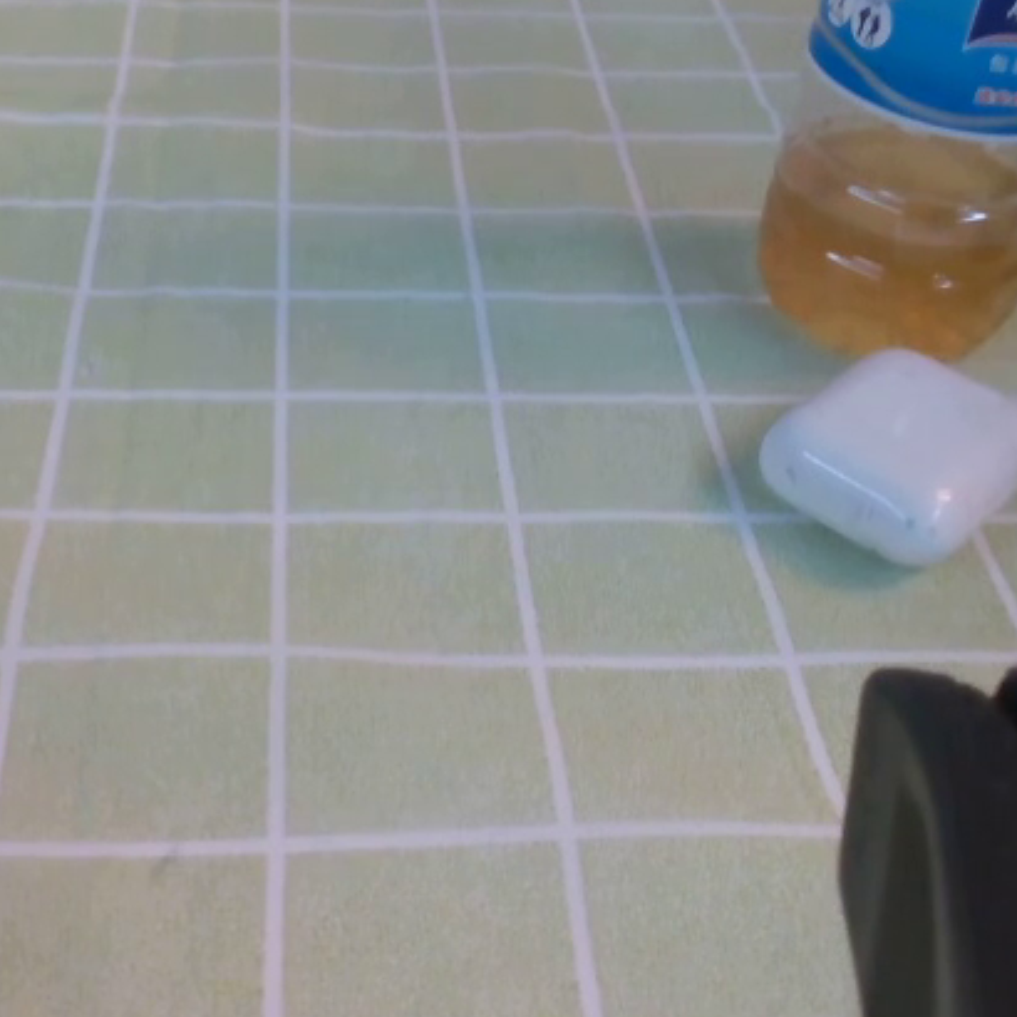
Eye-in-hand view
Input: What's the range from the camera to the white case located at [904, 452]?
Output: 29.3 cm or so.
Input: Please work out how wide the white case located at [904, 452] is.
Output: Around 4.1 cm, I'd say.
